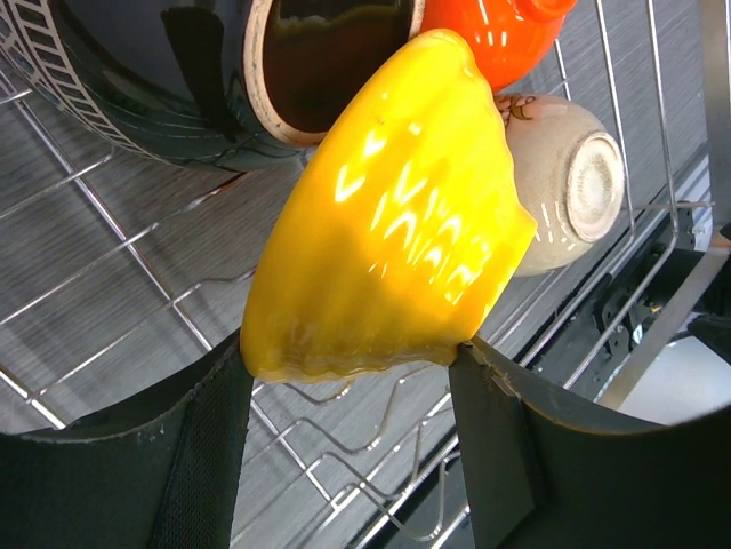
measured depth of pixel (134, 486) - 63 millimeters
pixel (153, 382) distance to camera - 217 millimeters
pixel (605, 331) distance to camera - 444 millimeters
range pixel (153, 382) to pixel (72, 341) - 41 millimeters
